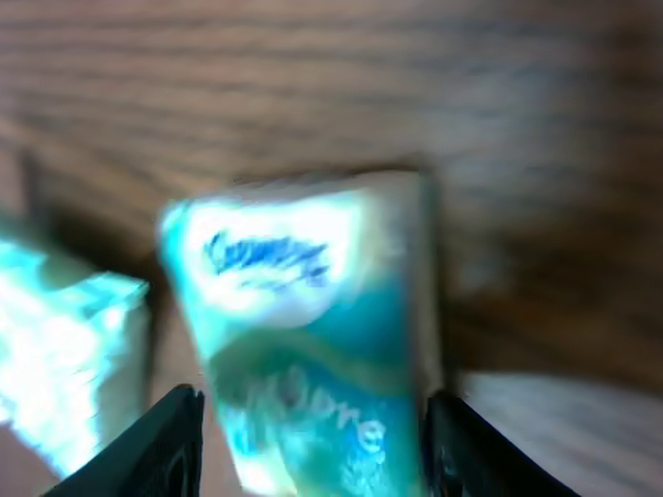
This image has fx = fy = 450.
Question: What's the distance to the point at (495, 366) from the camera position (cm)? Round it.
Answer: Roughly 10 cm.

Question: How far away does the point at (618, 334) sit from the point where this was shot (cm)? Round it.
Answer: It's about 9 cm away.

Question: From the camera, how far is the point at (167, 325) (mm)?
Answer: About 147 mm.

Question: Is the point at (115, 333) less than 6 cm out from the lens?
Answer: No

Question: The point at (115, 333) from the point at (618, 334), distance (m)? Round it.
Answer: That's roughly 0.12 m.

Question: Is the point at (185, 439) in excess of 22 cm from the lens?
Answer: No

